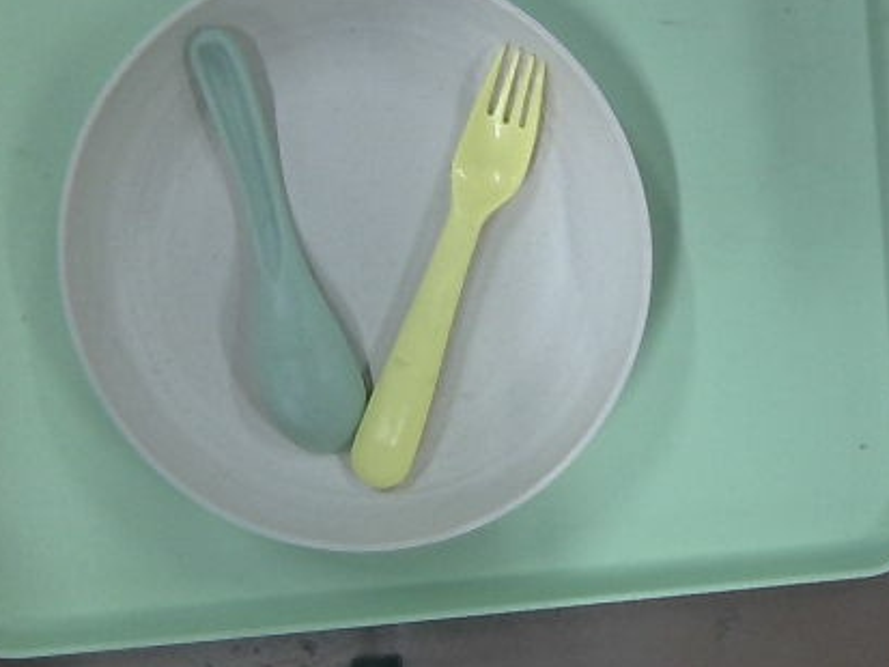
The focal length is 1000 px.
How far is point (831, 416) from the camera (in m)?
0.363
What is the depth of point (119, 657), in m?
0.373
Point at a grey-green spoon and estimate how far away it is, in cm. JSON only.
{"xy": [304, 369], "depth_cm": 34.9}
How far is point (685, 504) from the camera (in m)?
0.366
